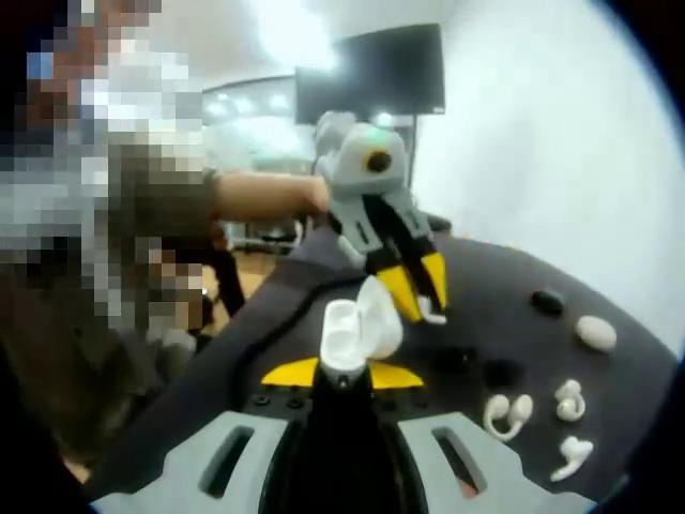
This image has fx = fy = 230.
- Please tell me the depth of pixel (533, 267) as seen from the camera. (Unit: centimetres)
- 41.0 cm
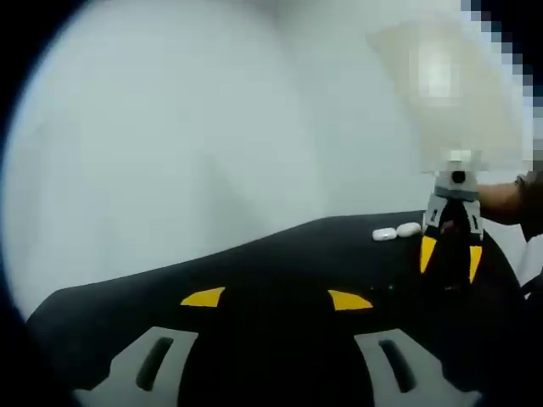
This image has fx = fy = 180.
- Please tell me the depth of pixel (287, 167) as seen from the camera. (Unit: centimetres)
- 74.4 cm
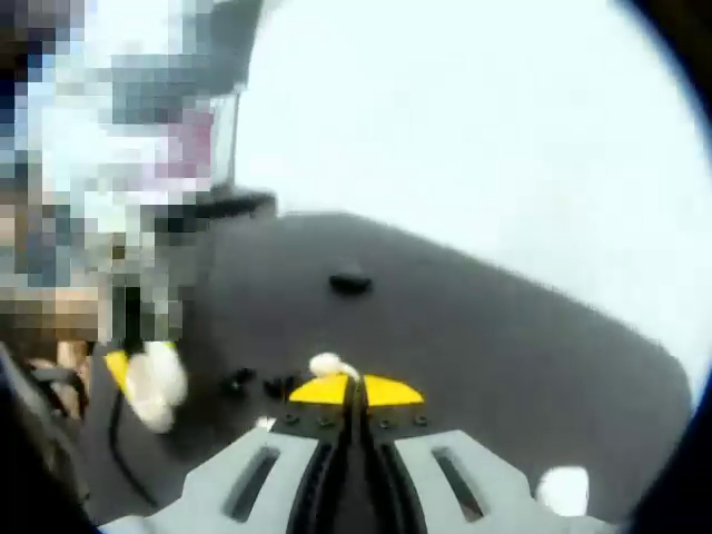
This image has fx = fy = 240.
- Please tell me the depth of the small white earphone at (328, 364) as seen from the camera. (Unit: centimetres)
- 11.8 cm
